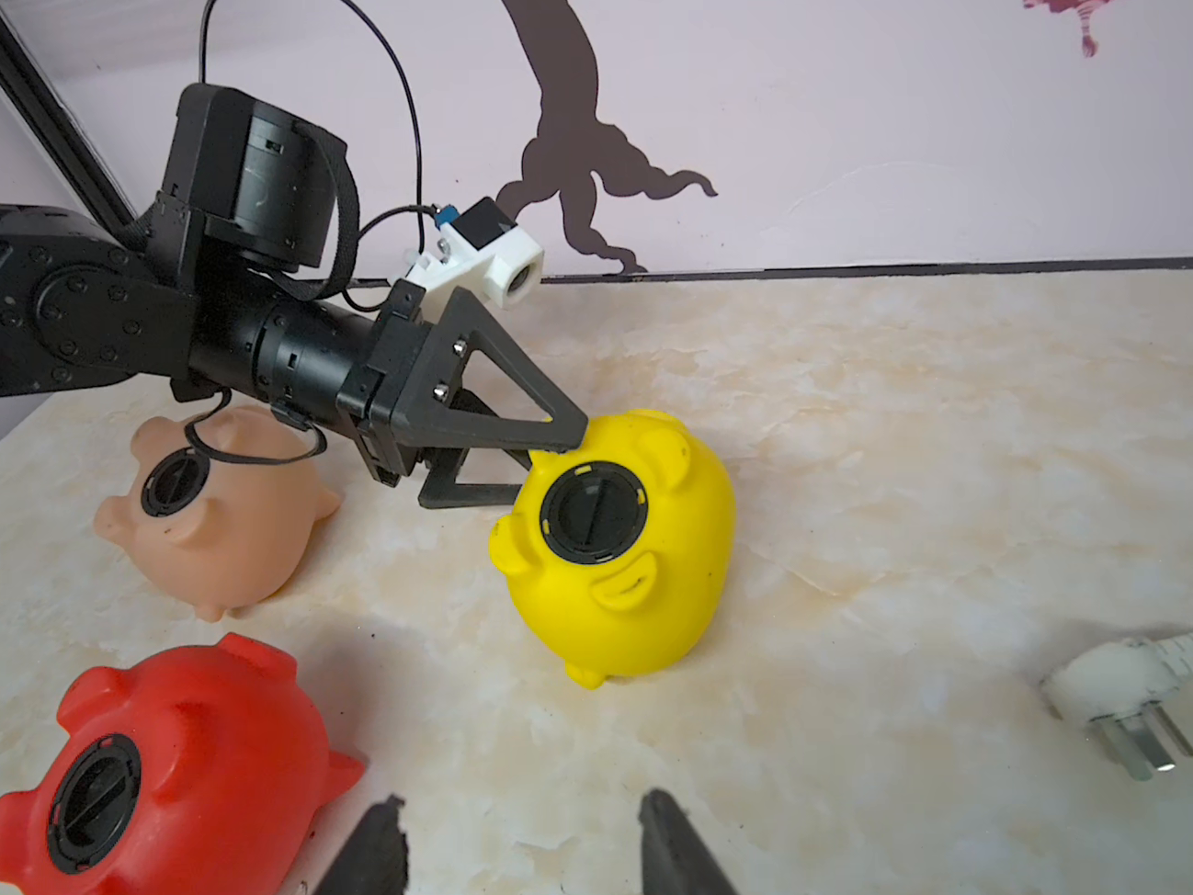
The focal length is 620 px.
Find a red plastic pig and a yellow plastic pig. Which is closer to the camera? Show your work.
Red plastic pig: at (146, 849), depth ≈ 21.6 cm
Yellow plastic pig: at (611, 542), depth ≈ 25.6 cm
Compare the depths: 21.6 < 25.6
Answer: red plastic pig
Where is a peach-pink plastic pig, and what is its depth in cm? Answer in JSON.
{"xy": [220, 550], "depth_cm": 33.9}
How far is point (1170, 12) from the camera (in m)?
0.363
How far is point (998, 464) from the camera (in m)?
0.337
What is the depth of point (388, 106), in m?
0.575
